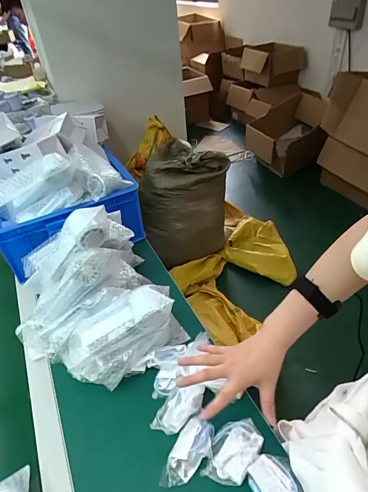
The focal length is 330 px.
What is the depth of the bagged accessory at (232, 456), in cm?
49.8
